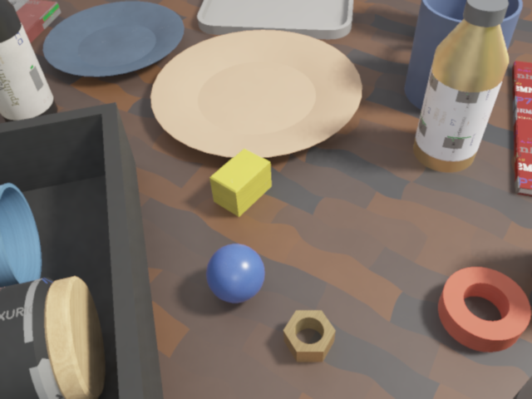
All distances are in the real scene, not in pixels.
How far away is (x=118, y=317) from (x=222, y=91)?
332 millimetres

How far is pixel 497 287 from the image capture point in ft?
1.246

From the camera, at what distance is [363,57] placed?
0.619 m

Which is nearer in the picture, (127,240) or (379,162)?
(127,240)

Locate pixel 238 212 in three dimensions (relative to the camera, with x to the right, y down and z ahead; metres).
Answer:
(-0.025, 0.011, 0.454)

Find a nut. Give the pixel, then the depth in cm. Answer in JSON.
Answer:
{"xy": [314, 323], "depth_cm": 37.7}

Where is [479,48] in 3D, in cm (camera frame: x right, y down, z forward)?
(16.6, -11.7, 39.8)

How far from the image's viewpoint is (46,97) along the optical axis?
54.9cm

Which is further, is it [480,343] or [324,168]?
[324,168]

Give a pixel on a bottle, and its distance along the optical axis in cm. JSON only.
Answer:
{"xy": [462, 88], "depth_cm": 41.7}

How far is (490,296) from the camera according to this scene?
39.1 centimetres

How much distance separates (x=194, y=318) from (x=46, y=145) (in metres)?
0.208

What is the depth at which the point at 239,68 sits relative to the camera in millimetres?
608

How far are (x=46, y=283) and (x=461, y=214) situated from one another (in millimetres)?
339

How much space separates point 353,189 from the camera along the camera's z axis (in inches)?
18.75

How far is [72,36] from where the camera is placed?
663 millimetres

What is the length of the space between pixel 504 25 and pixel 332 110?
0.575 ft

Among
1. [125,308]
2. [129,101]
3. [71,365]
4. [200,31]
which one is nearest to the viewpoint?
[71,365]

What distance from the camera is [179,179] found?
19.47 inches
